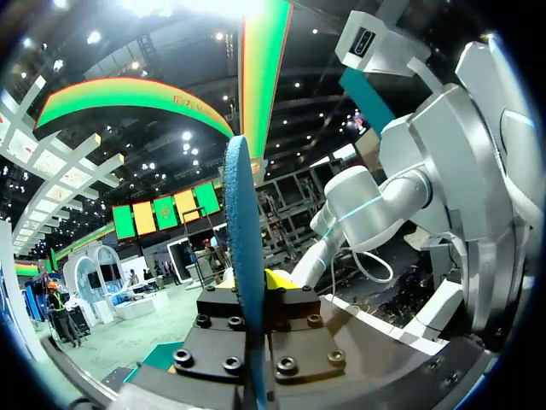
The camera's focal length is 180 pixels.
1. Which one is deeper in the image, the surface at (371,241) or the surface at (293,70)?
surface at (293,70)
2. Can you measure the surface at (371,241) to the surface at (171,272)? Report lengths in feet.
23.7
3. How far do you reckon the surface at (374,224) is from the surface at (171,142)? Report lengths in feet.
20.1
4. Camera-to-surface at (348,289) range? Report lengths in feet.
7.1
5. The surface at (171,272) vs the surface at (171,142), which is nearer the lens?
surface at (171,142)
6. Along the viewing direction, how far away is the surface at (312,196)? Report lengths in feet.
8.1
